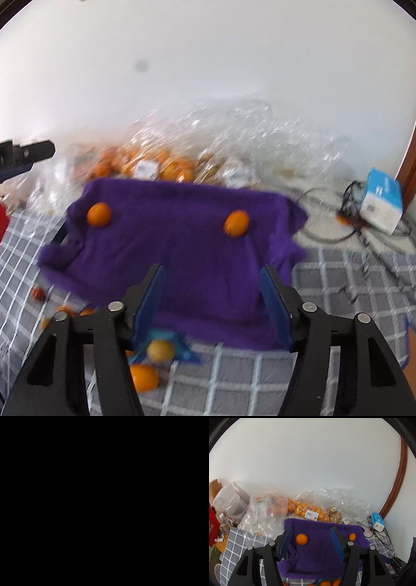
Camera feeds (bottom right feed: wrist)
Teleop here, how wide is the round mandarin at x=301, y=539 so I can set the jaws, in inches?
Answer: approximately 1.6 in
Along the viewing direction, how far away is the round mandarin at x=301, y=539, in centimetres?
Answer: approximately 24.2 cm
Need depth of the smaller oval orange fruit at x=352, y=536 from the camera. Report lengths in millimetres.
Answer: approximately 289 mm
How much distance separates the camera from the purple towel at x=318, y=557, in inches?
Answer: approximately 8.8 in
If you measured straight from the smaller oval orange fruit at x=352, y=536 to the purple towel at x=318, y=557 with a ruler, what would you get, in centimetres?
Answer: approximately 16.8 cm
